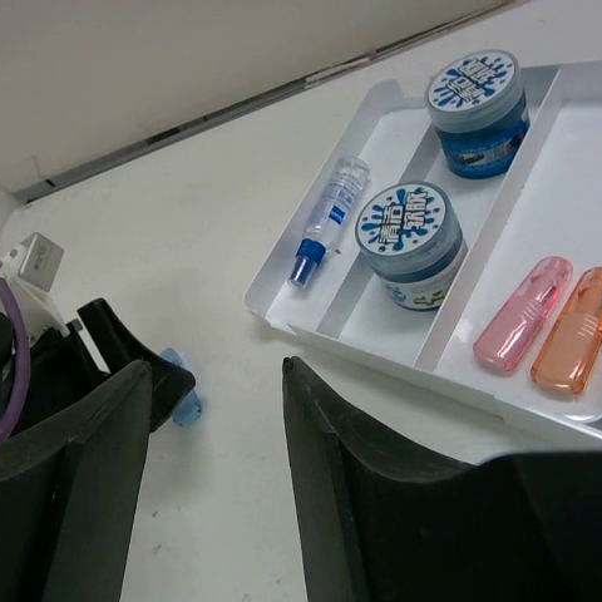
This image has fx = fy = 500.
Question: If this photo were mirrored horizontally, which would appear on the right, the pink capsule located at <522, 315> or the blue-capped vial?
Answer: The blue-capped vial

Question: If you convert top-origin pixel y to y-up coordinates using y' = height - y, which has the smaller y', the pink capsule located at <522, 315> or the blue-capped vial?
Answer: The pink capsule

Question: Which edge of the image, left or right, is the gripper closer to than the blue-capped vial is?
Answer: Left

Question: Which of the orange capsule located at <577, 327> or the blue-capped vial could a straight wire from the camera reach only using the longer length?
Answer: The blue-capped vial

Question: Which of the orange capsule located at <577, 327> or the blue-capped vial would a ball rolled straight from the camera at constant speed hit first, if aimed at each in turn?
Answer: The orange capsule

